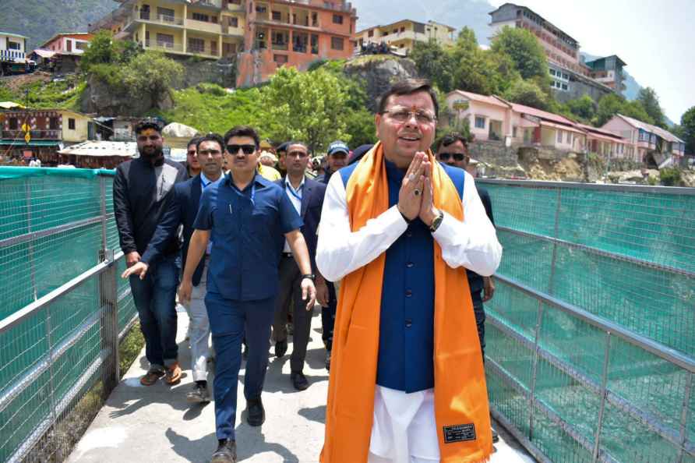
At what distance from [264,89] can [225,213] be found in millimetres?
38021

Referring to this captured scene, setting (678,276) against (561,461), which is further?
(561,461)

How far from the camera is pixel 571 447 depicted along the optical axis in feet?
10.2

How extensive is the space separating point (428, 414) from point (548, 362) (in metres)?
1.66

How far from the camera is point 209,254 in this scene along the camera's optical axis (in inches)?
176

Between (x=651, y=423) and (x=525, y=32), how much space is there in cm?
8544

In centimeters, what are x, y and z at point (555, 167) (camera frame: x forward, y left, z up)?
(5719, -2227, 681)

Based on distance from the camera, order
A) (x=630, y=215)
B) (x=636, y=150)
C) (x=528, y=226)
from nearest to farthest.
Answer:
(x=630, y=215) → (x=528, y=226) → (x=636, y=150)

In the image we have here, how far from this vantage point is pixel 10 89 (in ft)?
180

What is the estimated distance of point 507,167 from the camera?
174ft

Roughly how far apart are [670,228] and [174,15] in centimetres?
6124

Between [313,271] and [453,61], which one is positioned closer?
[313,271]

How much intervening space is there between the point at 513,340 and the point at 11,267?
10.7 ft

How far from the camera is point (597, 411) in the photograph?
9.50 feet

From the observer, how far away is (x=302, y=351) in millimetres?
4738

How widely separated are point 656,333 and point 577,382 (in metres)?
0.77

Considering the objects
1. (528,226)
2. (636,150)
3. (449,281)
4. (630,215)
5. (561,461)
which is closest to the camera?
(449,281)

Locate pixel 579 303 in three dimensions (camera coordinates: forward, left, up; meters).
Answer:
(3.05, -1.33, -0.41)

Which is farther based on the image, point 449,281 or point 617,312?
point 617,312

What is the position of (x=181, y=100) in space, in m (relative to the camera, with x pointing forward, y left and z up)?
(45.69, 14.25, 11.18)

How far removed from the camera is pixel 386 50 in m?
54.2

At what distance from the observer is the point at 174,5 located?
2181 inches

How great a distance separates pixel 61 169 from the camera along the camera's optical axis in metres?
3.60
